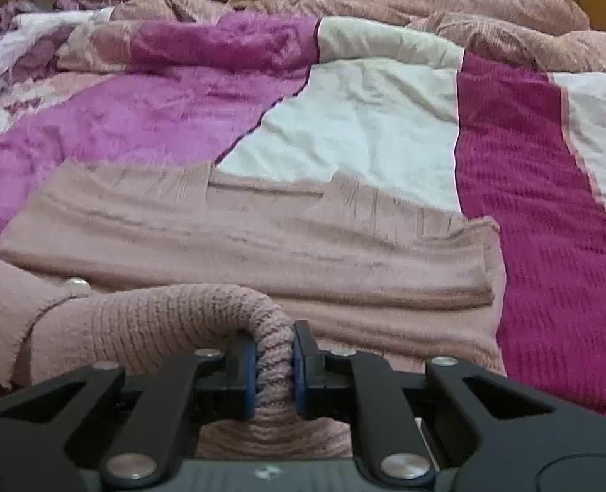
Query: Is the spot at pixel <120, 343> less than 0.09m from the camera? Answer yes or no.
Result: no
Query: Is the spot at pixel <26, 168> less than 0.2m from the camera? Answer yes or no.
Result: no
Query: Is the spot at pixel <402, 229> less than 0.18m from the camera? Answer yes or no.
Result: no
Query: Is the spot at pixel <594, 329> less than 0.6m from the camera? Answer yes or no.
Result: yes
